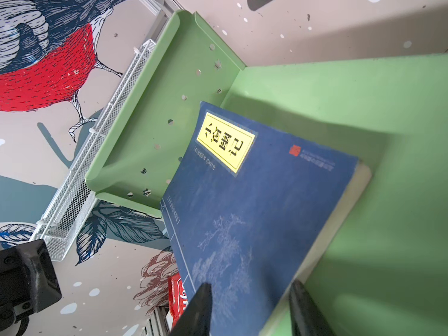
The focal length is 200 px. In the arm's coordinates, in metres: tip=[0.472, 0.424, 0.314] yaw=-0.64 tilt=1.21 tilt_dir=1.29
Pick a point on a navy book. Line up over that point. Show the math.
Navy book: pixel (260, 201)
Where the gripper would land: (262, 294)
Offset right in the image ≈ 0.002 m
Offset up in the image ≈ 0.046 m
Image right, in the arm's axes = (cos(yaw), sin(yaw)) = (cos(-0.64), sin(-0.64)) = (0.802, -0.597)
Image up, in the arm's axes = (-sin(yaw), cos(yaw)) = (0.597, 0.802)
Move = offset right × image right + offset up × image up = 0.002 × (0.802, -0.597) + 0.046 × (0.597, 0.802) = (0.029, 0.036) m
New position = tip + move = (0.472, 0.424) + (0.029, 0.036) = (0.501, 0.460) m
Length of the move = √(0.029² + 0.036²) = 0.046 m
Lined up before the move (within 0.02 m)? 0.046 ≥ 0.02, so no
